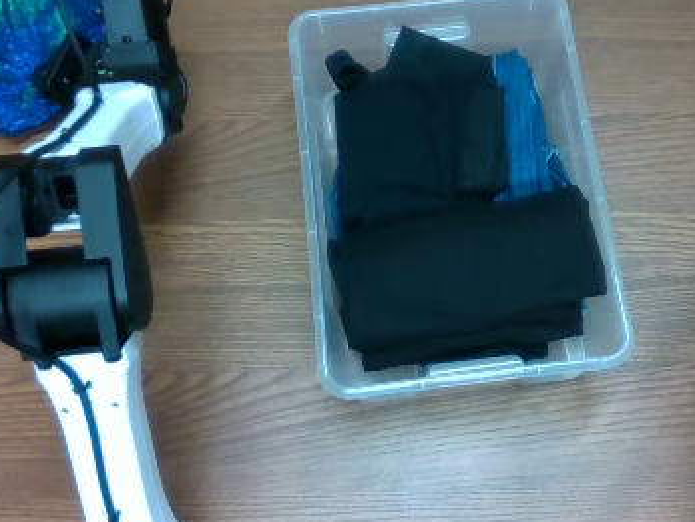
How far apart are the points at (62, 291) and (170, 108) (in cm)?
26.1
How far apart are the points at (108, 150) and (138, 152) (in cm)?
13.4
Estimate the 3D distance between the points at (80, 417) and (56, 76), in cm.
41.1
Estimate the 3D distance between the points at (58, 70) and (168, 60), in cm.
11.9
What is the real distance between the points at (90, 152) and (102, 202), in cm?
3.7
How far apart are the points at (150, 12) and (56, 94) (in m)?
0.139
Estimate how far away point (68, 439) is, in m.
0.629
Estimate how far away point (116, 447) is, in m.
0.633
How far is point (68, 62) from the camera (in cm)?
90.2
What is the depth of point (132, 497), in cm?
64.7
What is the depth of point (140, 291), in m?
0.621
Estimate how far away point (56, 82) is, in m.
0.895
